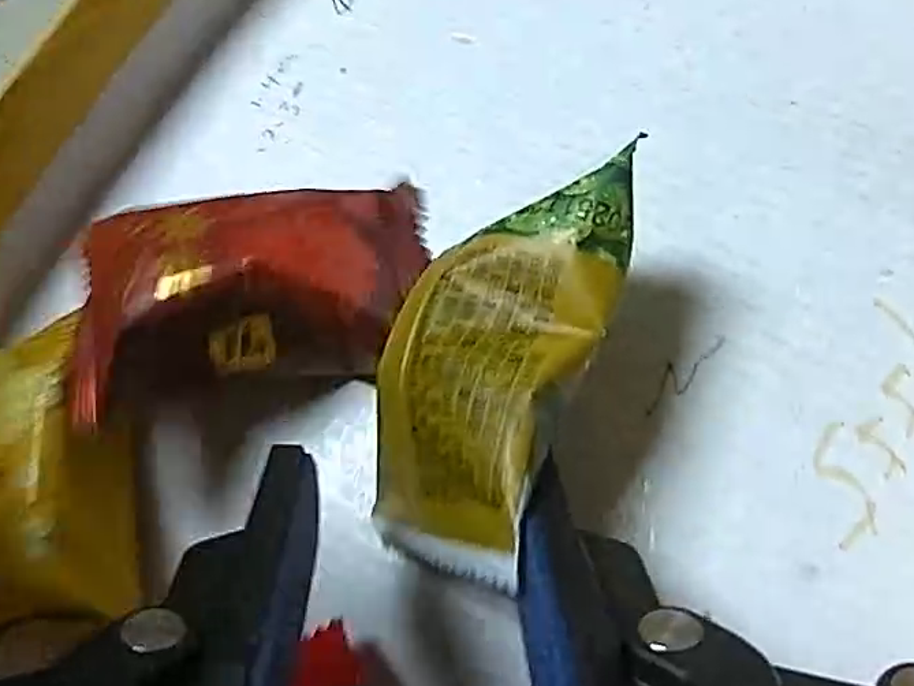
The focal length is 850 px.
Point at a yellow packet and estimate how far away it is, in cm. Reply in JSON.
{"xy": [499, 324], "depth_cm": 12.1}
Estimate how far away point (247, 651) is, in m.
0.077
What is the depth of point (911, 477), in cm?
12.1
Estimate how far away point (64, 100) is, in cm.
19.5
